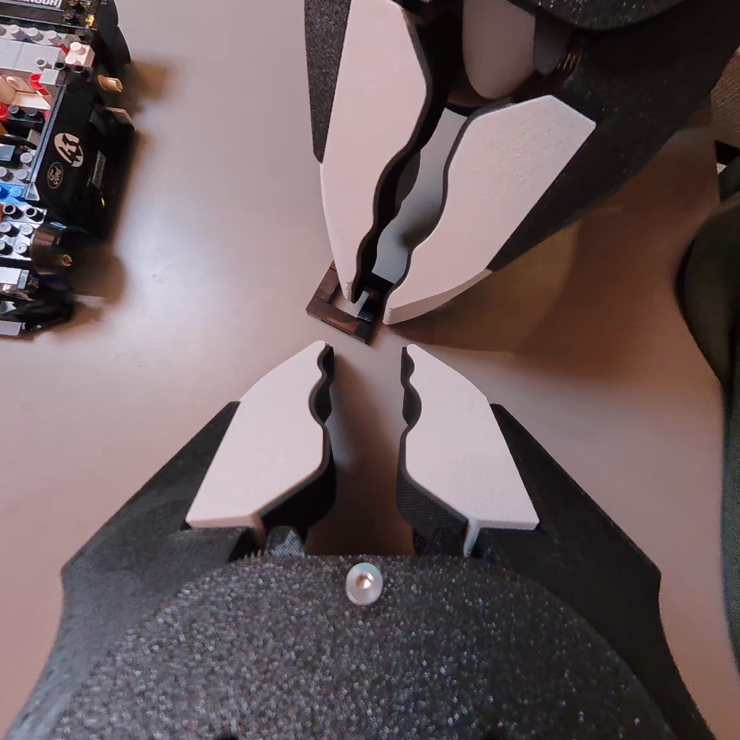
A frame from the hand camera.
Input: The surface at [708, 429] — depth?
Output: Approximately 15.4 cm.
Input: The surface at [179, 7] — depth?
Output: Approximately 18.0 cm.
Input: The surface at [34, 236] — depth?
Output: Approximately 12.3 cm.
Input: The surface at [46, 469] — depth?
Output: Approximately 13.1 cm.
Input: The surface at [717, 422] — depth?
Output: Approximately 15.5 cm.
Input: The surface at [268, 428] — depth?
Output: Approximately 8.3 cm.
